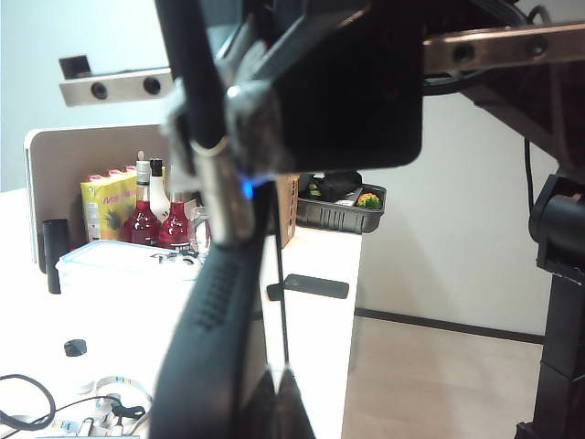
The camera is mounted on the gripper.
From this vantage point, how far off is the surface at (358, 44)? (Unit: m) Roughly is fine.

About 0.11 m.

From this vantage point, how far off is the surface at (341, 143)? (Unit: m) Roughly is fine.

About 0.11 m.

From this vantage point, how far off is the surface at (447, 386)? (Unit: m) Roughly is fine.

About 1.86 m.

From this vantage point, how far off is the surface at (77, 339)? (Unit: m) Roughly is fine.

About 0.72 m.

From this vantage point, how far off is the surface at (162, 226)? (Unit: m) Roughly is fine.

About 1.02 m.

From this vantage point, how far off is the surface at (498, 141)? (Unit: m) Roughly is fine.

About 2.06 m.

